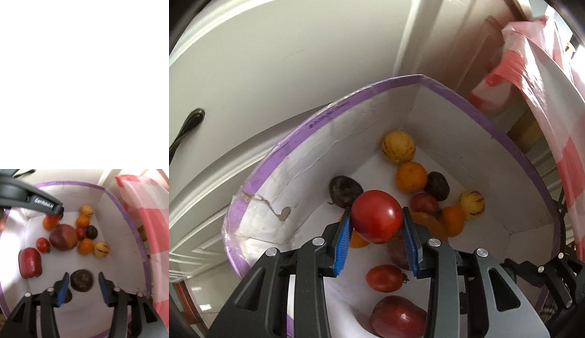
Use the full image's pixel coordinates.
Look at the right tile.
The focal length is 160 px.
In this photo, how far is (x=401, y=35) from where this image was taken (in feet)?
0.40

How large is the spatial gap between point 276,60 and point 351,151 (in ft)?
0.42

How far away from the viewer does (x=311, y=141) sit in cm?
11.7

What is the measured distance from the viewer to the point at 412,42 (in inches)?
5.40

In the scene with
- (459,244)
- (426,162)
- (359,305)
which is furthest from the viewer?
(426,162)

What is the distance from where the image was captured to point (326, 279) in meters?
0.15

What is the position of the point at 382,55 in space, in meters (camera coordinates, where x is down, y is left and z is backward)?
(-0.124, -0.005, -0.137)

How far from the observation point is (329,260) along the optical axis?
0.216ft

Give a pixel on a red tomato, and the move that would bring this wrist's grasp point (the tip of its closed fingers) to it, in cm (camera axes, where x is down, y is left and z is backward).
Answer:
(377,216), offset (-0.8, 0.0, 3.4)

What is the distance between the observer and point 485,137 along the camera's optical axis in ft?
0.52

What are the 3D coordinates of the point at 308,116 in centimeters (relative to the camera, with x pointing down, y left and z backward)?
(-6.2, 7.8, -15.9)

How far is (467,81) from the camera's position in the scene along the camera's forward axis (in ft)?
0.86

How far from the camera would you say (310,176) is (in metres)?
0.14

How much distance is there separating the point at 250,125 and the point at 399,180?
7.26 inches

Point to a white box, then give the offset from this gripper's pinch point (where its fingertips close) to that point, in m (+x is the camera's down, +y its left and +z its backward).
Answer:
(459, 124), offset (-0.094, -0.102, -0.043)

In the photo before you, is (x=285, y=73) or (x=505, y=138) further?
(x=505, y=138)

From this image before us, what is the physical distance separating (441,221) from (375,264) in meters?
0.10

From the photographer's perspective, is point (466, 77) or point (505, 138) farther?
point (466, 77)

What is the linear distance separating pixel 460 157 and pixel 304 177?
19.9cm
